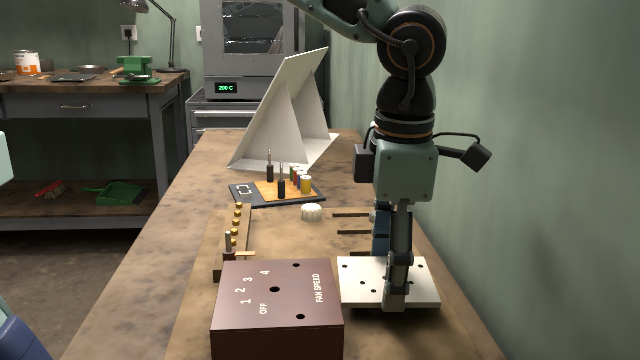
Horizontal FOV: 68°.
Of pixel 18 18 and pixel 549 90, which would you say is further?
pixel 18 18

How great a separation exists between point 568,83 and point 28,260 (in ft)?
8.831

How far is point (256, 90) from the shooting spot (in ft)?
7.794

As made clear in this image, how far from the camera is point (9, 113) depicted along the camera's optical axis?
219.2 cm

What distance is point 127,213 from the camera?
2.404 meters

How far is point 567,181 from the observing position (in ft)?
1.372

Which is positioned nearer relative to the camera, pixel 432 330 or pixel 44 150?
pixel 432 330

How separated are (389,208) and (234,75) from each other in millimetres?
1874

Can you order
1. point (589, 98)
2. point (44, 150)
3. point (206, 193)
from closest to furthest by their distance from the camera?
point (589, 98), point (206, 193), point (44, 150)

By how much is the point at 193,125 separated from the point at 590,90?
2.150m

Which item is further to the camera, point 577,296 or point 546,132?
point 546,132

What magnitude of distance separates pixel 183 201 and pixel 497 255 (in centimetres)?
61.7

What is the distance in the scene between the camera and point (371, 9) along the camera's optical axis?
1.456 ft

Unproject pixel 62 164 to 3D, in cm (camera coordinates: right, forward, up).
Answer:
(-157.1, 288.9, 9.5)

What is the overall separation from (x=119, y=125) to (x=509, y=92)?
272.2 cm

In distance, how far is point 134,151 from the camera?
2.898m

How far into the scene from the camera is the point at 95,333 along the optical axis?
0.553 metres

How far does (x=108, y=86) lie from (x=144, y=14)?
2.363ft

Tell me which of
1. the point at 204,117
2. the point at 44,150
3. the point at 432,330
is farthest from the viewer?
the point at 44,150

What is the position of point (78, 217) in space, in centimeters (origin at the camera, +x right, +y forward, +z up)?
(-122.3, 239.7, -19.0)

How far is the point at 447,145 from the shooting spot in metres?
0.720

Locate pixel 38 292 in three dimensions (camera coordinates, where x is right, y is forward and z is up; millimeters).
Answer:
(-1282, 2157, -512)

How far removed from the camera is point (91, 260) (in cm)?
244.0
